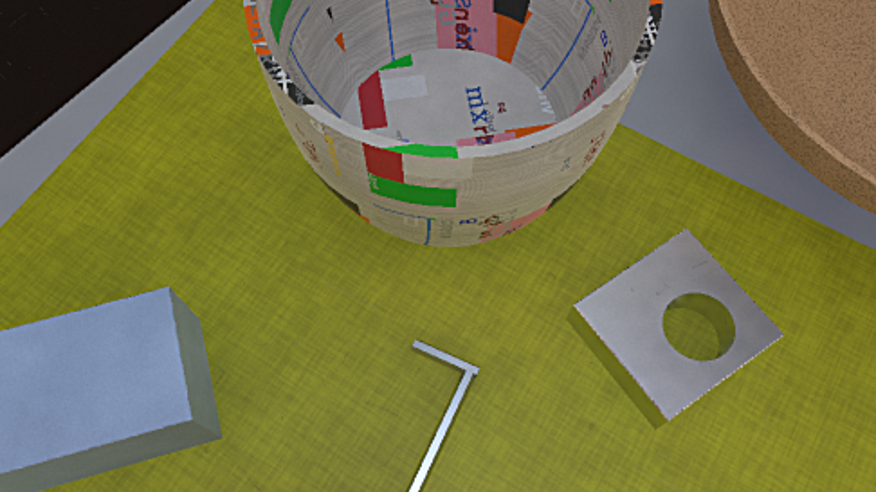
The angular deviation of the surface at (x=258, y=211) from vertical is 90 deg.
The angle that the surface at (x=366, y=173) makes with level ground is 88 deg.
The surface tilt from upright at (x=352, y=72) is 22 deg.
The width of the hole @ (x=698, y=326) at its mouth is 3.1 centimeters.
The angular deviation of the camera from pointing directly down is 26 deg.
